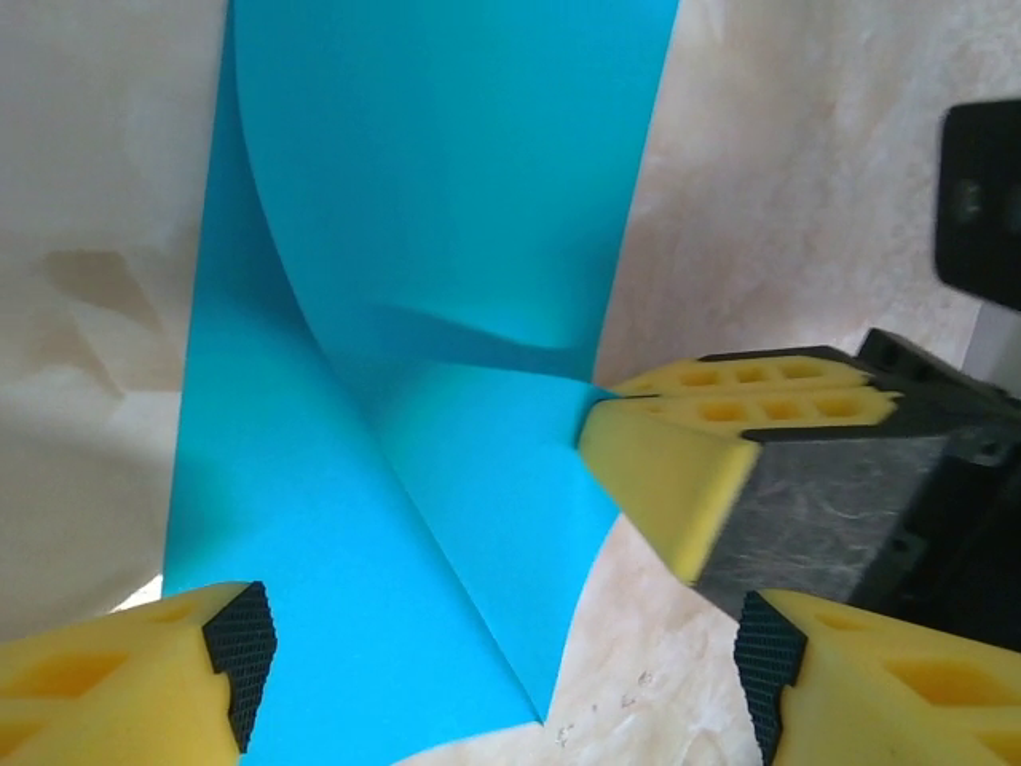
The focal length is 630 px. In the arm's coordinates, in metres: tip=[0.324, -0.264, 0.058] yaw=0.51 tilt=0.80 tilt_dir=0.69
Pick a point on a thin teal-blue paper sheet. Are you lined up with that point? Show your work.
Thin teal-blue paper sheet: pixel (423, 166)
Going straight down, the gripper lands at: (350, 515)
Error right in the picture ≈ 0.020 m
Error up in the picture ≈ 0.064 m
Picture right, in the arm's axes = (cos(yaw), sin(yaw)) = (cos(0.51), sin(0.51)) = (0.873, 0.488)
Picture up, in the arm's axes = (-sin(yaw), cos(yaw)) = (-0.488, 0.873)
Move = error right × picture right + error up × picture up = 0.020 × (0.873, 0.488) + 0.064 × (-0.488, 0.873) = (-0.014, 0.066) m
Target = tip + move = (0.324, -0.264) + (-0.014, 0.066) = (0.310, -0.198) m
Length of the move = √((-0.014)² + 0.066²) = 0.067 m
Lined up (within 0.02 m)? 0.067 ≥ 0.02, so no
